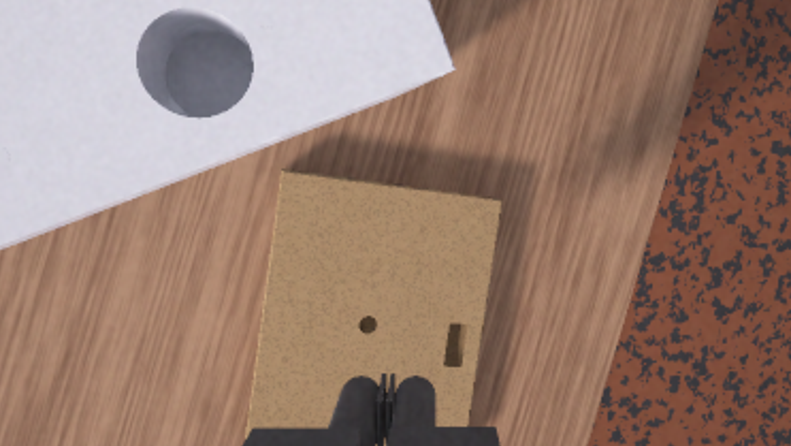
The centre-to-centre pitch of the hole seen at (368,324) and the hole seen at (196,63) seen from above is 0.079 m.
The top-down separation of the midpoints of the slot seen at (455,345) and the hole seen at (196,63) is 0.101 m.
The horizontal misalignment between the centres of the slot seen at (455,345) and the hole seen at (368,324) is 0.029 m.
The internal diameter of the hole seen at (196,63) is 0.019 m.
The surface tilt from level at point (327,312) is 0°.
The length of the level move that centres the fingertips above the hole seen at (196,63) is 0.087 m.
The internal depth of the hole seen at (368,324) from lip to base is 0.005 m.
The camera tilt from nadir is 12°.
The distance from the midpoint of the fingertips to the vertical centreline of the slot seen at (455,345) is 0.026 m.
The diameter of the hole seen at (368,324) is 0.006 m.
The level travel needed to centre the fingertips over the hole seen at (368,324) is 0.009 m.
